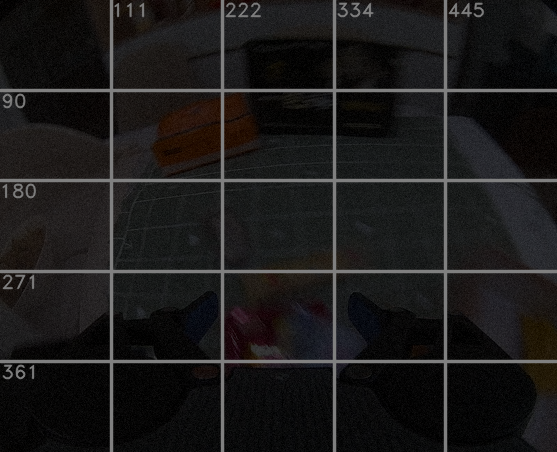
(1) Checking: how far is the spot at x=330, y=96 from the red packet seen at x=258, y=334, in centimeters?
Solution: 33.6 cm
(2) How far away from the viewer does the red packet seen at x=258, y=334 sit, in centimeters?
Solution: 21.1 cm
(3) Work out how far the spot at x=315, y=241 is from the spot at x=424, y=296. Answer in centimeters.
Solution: 13.0 cm
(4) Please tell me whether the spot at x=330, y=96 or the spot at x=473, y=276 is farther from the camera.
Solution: the spot at x=330, y=96
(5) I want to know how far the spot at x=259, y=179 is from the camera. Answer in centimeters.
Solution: 34.1 cm
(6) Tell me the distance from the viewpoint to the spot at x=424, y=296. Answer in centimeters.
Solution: 23.0 cm
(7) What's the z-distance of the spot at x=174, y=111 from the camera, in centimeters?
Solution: 33.0 cm
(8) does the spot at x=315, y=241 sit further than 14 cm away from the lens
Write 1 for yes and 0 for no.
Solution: 1
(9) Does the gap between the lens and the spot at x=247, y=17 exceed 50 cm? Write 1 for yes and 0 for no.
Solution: 1
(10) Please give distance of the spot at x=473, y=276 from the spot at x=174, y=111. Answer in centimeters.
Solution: 43.8 cm
